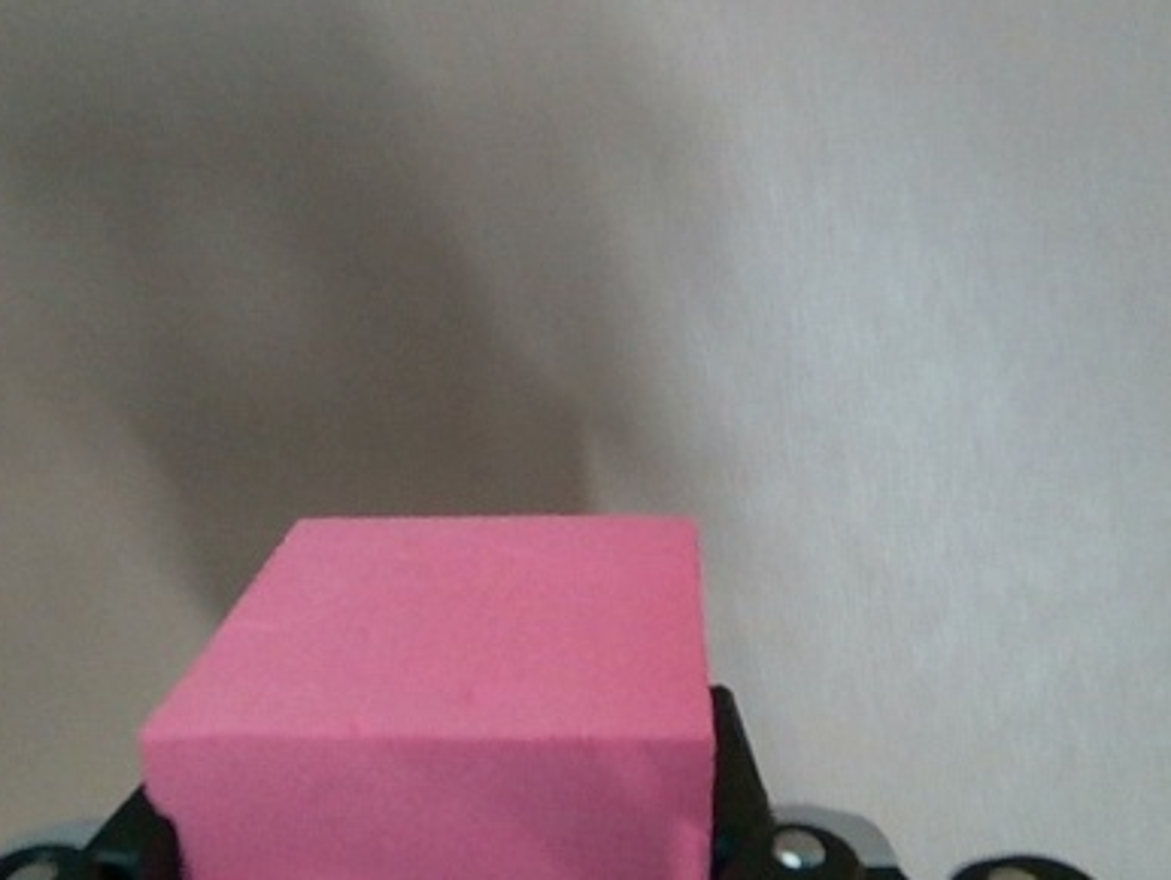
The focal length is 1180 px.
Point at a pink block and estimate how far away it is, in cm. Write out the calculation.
Pixel: (429, 766)
Opposite edges: (147, 773), (711, 773)
Apparent size = 711 - 147 = 564 px
Real size ≈ 5.5 cm
Depth = focal length * real size / apparent size = 1180 * 5.5 / 564 = 11.5 cm
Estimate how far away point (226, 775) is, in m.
0.115
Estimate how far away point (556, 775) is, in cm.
11.1
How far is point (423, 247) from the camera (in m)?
0.215
